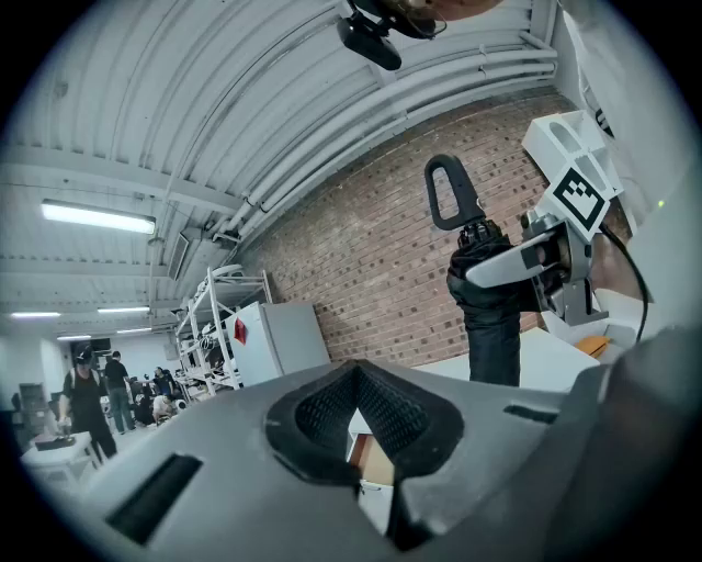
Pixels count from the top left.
The vector from the umbrella located at column 494, row 318 to the surface at column 248, row 155 has a length of 199.7cm.
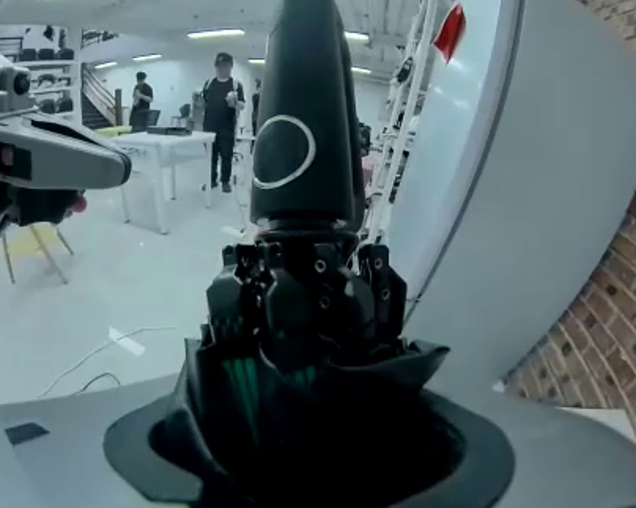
The vector from the surface at column 399, row 103 to the folded ribs located at column 299, row 298 has a length of 193.9cm.
